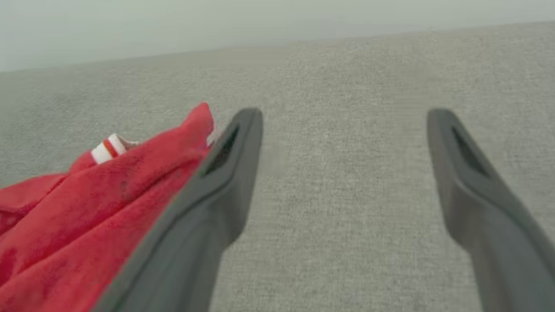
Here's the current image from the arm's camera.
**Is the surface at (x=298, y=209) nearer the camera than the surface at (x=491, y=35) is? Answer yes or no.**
yes

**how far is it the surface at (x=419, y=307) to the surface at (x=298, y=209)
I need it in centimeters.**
The vector from the surface at (x=419, y=307) to the surface at (x=298, y=209) has a length of 9.1 cm.

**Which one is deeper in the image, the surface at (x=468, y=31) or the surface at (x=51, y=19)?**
Depth comparison of the surface at (x=51, y=19) and the surface at (x=468, y=31): the farther is the surface at (x=51, y=19).

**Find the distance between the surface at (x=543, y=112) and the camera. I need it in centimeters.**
Looking through the camera, the surface at (x=543, y=112) is about 26.9 cm away.

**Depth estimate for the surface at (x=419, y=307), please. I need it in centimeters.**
The surface at (x=419, y=307) lies at roughly 20.4 cm from the camera.

